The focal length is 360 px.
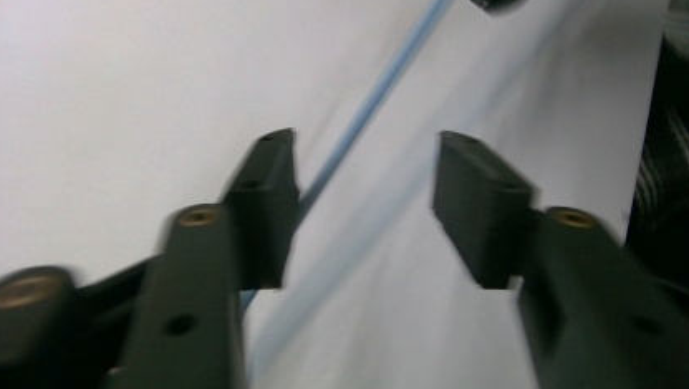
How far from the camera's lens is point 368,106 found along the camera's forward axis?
217 millimetres

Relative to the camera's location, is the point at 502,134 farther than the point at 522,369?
Yes

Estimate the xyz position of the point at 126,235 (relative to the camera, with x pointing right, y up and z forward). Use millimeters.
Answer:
(-119, -22, 195)

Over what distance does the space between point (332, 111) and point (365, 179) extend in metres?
0.05

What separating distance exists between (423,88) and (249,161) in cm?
15.2

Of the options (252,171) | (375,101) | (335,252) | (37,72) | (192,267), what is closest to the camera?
(192,267)

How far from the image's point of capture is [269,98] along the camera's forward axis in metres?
0.23

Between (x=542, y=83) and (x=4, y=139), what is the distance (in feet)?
1.13

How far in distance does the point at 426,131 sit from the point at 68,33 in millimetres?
288

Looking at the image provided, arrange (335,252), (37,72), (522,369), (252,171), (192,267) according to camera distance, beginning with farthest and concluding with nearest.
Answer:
(37,72) → (335,252) → (522,369) → (252,171) → (192,267)

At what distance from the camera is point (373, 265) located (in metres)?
0.17

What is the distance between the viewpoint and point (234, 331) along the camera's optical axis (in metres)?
0.06

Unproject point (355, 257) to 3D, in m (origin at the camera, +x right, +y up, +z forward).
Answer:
(0.005, -0.031, 0.176)

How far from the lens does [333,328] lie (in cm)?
16.2

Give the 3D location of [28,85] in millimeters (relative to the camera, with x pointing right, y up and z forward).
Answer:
(-228, 79, 259)

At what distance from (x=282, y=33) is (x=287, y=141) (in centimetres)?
17.5

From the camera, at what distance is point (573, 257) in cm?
6.8

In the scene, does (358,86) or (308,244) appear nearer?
(308,244)

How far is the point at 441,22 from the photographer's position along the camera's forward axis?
0.24 meters

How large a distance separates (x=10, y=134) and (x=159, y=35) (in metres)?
0.12

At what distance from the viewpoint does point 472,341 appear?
0.15 meters

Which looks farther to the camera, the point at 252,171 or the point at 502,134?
the point at 502,134

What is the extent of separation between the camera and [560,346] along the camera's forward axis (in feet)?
0.21
